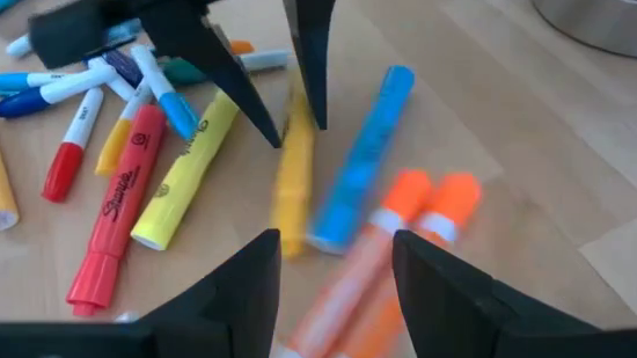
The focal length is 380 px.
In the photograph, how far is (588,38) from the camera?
240 mm

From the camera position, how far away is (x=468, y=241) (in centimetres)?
18.0

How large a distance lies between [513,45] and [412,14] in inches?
2.76

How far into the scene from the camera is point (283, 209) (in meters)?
0.188

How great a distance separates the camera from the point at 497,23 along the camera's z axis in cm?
26.1

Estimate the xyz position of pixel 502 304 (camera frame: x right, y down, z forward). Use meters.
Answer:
(0.032, 0.022, 0.067)

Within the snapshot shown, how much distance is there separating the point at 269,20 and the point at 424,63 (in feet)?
0.388

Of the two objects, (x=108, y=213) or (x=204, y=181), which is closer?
(x=108, y=213)

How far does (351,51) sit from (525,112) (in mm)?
113

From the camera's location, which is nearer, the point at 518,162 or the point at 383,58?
the point at 518,162

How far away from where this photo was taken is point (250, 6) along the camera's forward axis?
11.58 inches

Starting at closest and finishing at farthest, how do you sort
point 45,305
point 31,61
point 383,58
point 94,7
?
point 94,7, point 45,305, point 383,58, point 31,61

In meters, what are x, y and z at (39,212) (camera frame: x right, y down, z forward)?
(-0.159, 0.019, 0.208)

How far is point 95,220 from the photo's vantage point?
0.202m

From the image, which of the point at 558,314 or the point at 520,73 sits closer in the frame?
the point at 558,314

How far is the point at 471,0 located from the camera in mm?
275

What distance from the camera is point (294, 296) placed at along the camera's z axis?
0.566 feet

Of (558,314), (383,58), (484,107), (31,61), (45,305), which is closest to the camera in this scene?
(558,314)

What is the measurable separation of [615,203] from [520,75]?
91mm

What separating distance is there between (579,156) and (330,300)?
0.490ft

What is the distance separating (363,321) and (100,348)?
139 millimetres

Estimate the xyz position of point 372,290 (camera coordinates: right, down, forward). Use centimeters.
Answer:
(2.4, 4.9, 16.9)

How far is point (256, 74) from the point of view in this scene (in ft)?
0.832
